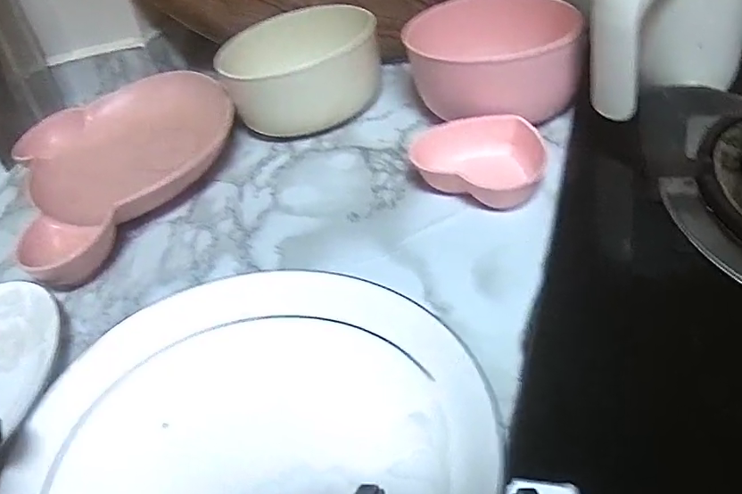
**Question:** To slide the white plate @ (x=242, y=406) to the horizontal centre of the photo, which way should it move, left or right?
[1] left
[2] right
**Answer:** [2]

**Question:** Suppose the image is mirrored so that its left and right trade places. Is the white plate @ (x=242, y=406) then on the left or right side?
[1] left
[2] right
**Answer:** [2]

